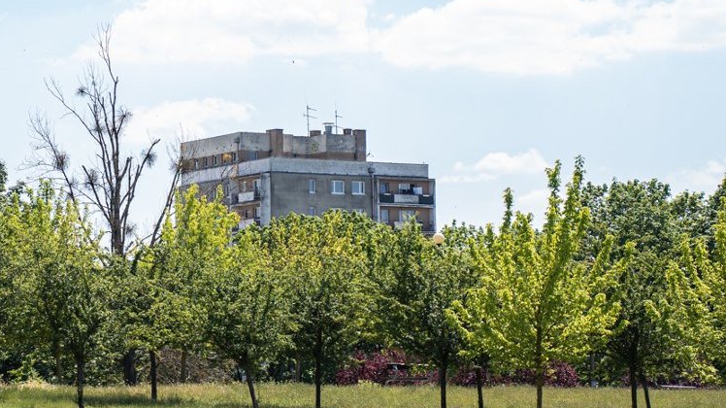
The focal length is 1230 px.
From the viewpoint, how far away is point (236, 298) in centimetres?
5122

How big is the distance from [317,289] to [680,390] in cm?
2574

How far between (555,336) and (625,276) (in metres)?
6.41

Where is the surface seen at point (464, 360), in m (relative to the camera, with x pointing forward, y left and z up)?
(52.13, -4.12, -6.49)

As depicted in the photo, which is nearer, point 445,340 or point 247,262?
point 445,340

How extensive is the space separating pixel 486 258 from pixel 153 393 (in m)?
18.1

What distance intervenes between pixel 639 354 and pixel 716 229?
727 centimetres

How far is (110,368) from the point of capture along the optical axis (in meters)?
70.6

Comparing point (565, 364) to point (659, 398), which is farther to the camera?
point (565, 364)

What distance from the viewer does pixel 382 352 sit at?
78906mm

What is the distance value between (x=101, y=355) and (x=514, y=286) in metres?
17.3

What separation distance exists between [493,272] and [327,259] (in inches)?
457

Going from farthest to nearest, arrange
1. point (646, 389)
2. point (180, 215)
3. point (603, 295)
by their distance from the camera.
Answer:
point (180, 215) > point (646, 389) > point (603, 295)

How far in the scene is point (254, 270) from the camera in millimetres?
56520

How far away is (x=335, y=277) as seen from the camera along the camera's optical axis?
183ft

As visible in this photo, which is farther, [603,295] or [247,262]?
[247,262]

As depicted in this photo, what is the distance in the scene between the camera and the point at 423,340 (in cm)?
5129

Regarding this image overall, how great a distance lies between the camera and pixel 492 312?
4792 cm

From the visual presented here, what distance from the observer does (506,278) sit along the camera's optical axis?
47.9m

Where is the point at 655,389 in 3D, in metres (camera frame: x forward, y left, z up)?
(73.45, -16.57, -10.57)

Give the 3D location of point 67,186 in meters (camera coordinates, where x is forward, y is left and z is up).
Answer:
(70.62, 17.28, 1.02)

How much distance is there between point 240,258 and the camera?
67358mm

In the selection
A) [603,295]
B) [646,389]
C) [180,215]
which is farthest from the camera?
[180,215]
